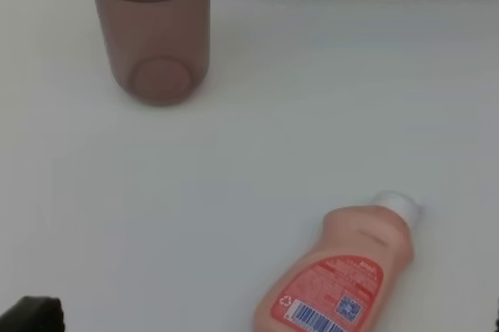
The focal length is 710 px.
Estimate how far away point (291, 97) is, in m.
0.476
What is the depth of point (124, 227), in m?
0.413
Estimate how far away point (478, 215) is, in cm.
42.9
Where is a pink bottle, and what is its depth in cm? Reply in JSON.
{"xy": [314, 319], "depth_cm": 35.5}
